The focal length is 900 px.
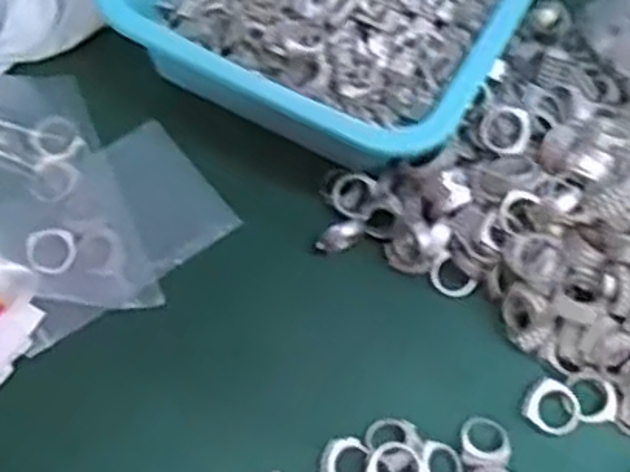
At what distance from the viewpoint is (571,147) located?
432mm

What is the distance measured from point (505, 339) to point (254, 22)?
198 mm

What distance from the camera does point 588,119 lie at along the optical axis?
0.44 meters

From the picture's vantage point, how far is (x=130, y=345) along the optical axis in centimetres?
42.9

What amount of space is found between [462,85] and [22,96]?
23.4cm

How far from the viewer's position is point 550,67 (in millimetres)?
495

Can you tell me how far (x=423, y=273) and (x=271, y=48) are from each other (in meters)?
0.13

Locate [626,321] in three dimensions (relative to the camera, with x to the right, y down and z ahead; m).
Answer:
(0.141, 0.039, 0.415)

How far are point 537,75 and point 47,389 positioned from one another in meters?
0.30

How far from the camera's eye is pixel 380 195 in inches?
18.06

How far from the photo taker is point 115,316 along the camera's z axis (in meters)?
0.43

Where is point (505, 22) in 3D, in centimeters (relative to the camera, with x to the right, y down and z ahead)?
(9.6, -10.8, 45.9)

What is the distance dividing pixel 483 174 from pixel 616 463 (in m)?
0.15

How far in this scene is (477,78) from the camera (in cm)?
43.5

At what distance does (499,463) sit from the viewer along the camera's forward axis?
40.8cm

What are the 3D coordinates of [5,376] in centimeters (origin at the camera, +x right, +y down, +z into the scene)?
(-14.2, 6.5, 41.1)

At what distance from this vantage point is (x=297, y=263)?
457 mm
